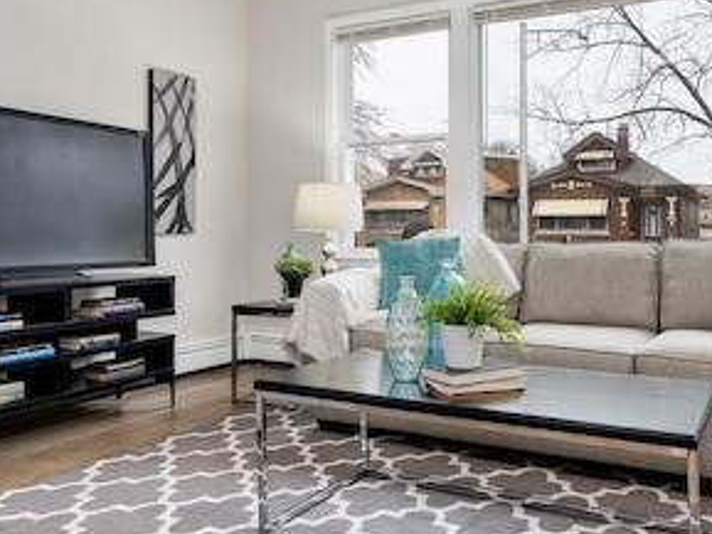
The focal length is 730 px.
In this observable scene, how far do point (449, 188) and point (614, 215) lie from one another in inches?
37.0

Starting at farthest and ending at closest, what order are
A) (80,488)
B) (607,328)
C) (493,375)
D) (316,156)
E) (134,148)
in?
1. (316,156)
2. (134,148)
3. (607,328)
4. (80,488)
5. (493,375)

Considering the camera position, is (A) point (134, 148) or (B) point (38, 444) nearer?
(B) point (38, 444)

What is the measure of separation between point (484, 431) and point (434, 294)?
1.85ft

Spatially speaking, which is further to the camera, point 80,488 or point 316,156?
point 316,156

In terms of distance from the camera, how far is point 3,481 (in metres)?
2.77

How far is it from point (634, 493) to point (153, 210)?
9.57 ft

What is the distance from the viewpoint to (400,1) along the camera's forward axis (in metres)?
4.32

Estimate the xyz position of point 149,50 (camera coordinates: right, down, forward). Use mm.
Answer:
(-1172, -1252, 4260)

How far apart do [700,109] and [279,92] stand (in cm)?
259

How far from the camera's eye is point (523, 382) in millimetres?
2040

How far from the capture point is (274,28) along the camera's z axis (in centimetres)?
483

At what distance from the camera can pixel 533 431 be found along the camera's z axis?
1751 millimetres

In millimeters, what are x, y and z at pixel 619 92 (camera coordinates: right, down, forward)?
(1407, -933, 3764)

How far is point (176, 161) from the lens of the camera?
4.41 m

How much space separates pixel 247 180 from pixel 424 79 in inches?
55.2

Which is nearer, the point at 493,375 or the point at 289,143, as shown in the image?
the point at 493,375

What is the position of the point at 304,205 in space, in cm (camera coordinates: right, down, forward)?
(-28, -35, 414)

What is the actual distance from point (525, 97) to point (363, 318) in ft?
5.50

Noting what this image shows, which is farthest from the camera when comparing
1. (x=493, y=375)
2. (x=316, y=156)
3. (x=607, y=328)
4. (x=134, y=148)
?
(x=316, y=156)

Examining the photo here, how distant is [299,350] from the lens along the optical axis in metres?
3.37

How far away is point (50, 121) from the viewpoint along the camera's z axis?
3457 millimetres

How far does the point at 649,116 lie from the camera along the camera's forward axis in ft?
12.1
